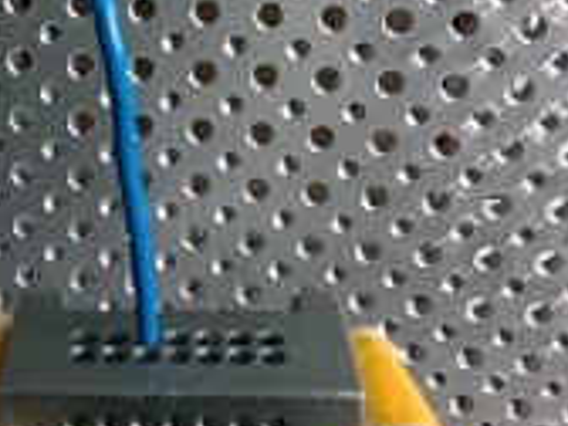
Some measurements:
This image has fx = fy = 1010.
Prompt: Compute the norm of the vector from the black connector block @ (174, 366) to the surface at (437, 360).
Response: approx 27.2 centimetres

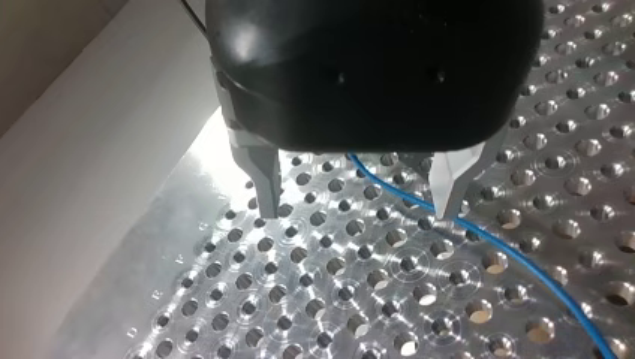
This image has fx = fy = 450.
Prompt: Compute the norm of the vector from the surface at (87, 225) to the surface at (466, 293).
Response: approx 149.4 centimetres

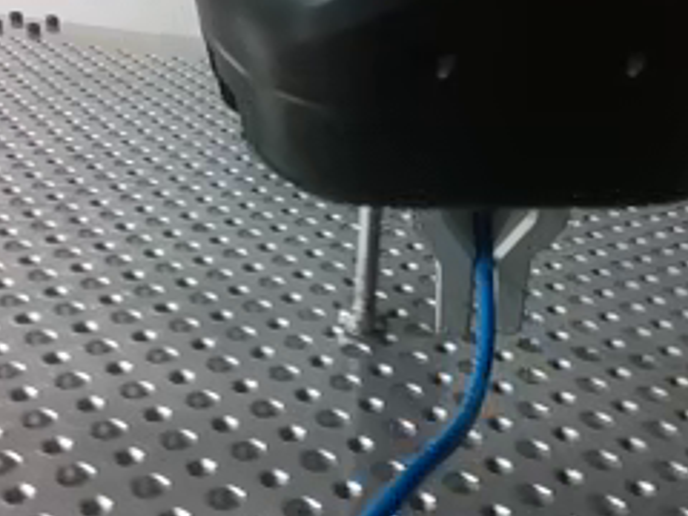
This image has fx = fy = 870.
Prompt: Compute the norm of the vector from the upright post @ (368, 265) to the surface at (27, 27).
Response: approx 47.9 centimetres

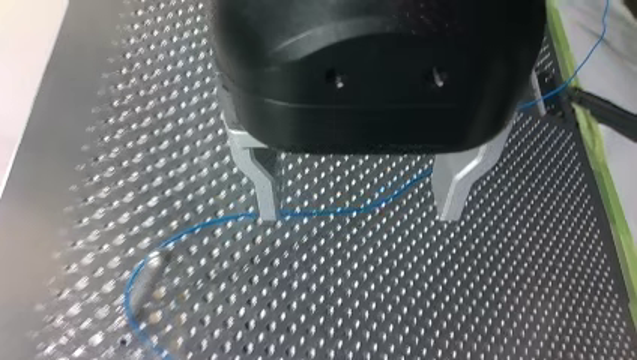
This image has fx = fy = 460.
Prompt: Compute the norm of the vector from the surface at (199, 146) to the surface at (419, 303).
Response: approx 28.9 centimetres

